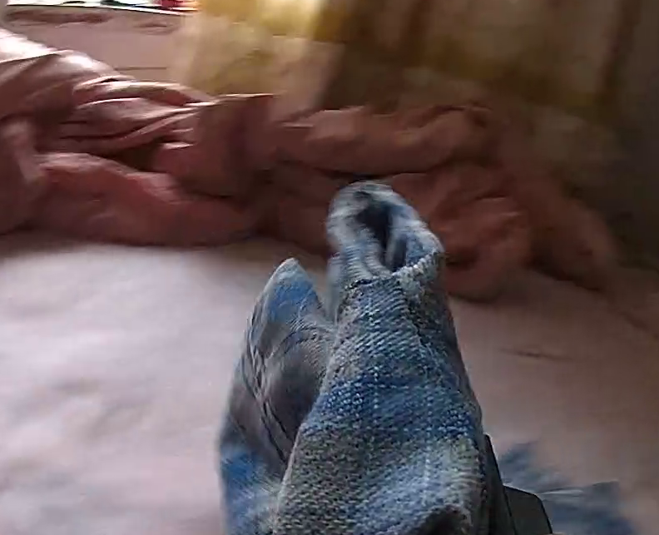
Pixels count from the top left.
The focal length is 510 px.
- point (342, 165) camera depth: 31.3 inches.
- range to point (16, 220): 23.1 inches.
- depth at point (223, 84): 46.7 inches.
